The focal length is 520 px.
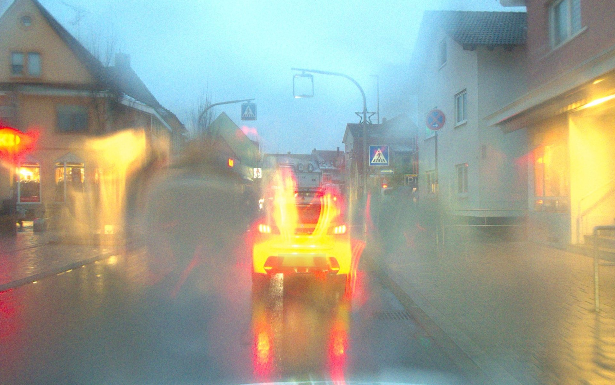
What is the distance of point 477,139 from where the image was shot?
62.4 ft

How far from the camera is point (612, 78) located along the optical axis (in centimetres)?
896

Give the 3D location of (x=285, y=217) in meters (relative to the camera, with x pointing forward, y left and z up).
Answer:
(8.36, 0.35, -0.38)

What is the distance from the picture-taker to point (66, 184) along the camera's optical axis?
30.6 meters

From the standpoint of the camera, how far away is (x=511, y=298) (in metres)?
7.20

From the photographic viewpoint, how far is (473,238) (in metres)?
16.7

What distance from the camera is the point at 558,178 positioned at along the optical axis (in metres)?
12.9

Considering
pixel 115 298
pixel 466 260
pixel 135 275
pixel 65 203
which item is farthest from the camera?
pixel 65 203

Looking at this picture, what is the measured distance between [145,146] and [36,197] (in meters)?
6.91

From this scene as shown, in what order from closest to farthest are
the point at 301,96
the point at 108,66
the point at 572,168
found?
the point at 572,168
the point at 108,66
the point at 301,96

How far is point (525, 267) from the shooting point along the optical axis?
31.5 feet

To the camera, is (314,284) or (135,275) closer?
(314,284)

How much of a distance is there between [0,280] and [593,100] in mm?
11394

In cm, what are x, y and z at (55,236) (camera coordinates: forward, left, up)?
(1785, 861, -142)

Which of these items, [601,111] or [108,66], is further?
[108,66]

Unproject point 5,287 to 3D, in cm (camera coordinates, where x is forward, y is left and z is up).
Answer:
(884, 510, -154)

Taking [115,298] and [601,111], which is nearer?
[115,298]

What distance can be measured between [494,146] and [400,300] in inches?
503

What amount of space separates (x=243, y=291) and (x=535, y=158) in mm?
9864

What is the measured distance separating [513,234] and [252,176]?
34.7 metres

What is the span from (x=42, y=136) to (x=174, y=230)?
1517 centimetres

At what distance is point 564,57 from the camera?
1259 cm

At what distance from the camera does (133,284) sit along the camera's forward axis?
907cm
